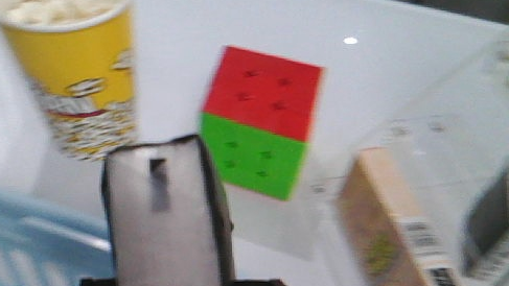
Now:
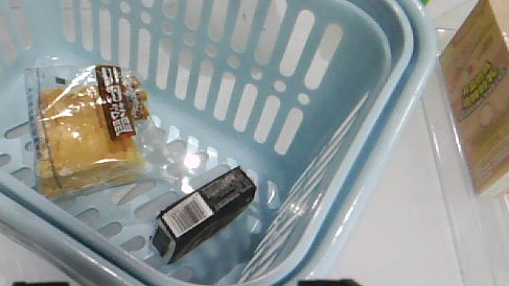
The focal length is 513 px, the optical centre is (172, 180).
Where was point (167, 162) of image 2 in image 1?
out of view
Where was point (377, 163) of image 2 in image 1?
out of view
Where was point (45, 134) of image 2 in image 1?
out of view
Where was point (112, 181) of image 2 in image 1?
out of view
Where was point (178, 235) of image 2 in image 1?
out of view
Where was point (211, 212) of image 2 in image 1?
out of view
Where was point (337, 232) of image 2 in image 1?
out of view
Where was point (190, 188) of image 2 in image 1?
out of view
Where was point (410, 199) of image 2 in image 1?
out of view
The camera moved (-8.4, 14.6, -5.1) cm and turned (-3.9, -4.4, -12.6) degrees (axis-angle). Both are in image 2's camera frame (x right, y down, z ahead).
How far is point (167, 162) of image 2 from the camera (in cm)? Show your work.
Same point in image 1: out of view, so can't triangulate
Depth by eye ≈ 42.7 cm
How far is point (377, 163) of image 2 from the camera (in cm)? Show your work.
Same point in image 1: out of view, so can't triangulate
Depth by eye ≈ 22.2 cm
